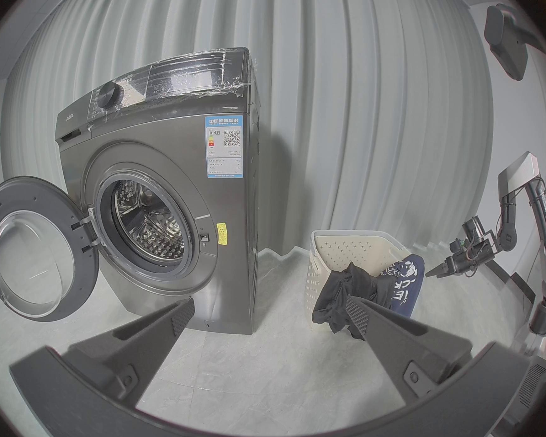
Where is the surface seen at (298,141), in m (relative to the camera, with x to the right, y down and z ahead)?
(0.126, -0.370, 0.741)

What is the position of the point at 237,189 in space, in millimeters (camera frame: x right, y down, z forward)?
(-66, -54, 298)

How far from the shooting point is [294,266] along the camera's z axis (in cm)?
95.2

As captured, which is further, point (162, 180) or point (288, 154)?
point (288, 154)

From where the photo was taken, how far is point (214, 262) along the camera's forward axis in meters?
0.376

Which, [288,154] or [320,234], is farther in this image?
[288,154]

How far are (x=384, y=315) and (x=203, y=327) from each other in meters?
0.661

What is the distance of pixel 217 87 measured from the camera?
209mm

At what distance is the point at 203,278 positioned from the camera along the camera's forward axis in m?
0.403

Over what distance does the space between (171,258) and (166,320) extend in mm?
495

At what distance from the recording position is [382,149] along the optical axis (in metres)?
0.807

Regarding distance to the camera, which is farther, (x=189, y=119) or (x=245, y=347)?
(x=245, y=347)

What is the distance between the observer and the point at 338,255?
27.20 inches

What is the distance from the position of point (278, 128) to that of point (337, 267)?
73.1cm

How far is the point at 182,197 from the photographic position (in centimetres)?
31.0

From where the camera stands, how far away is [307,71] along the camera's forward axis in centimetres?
61.3

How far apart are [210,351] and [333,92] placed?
124.7cm
